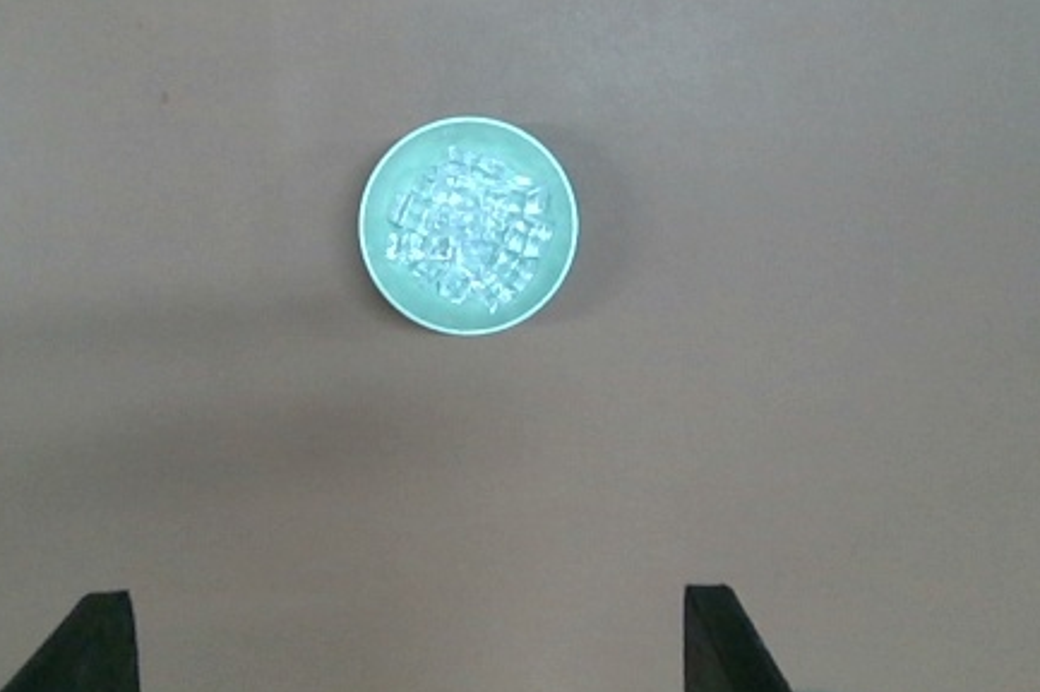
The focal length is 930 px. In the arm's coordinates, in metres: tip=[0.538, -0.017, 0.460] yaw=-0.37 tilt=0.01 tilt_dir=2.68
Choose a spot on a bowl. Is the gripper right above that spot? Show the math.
Bowl: pixel (491, 140)
Going straight down, the gripper lands at: (457, 280)
Offset right in the picture ≈ 0.022 m
Offset up in the picture ≈ 0.089 m
Picture right, in the arm's axes = (cos(yaw), sin(yaw)) = (cos(-0.37), sin(-0.37)) = (0.932, -0.362)
Picture up, in the arm's axes = (-sin(yaw), cos(yaw)) = (0.362, 0.932)
Move = offset right * picture right + offset up * picture up = 0.022 * (0.932, -0.362) + 0.089 * (0.362, 0.932) = (0.053, 0.075) m
New position = tip + move = (0.538, -0.017) + (0.053, 0.075) = (0.591, 0.058) m
Distance to move = sqrt(0.053^2 + 0.075^2) = 0.092 m
Lined up (within 0.02 m)? 0.092 >= 0.02, so no
